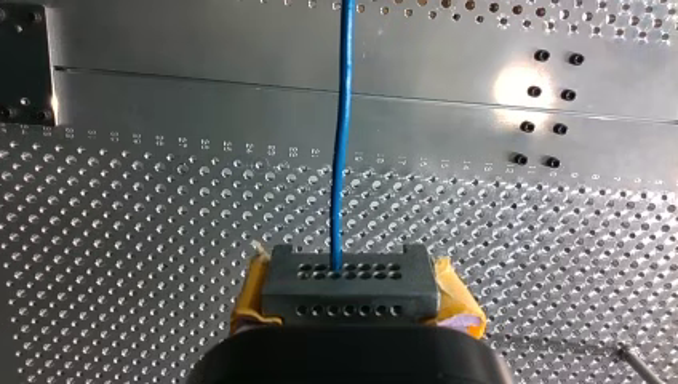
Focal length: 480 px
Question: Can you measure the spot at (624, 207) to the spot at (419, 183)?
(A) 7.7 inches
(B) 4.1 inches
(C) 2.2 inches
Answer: A

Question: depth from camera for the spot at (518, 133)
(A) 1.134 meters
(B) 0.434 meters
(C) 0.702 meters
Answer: B

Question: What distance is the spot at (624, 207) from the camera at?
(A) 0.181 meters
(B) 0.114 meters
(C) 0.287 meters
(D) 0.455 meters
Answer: D

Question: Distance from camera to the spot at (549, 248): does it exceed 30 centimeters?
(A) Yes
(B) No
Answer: A

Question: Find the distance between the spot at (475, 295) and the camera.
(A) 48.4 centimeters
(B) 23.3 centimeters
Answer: A

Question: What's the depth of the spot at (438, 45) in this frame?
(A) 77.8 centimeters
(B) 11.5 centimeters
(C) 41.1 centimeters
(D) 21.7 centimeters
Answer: C

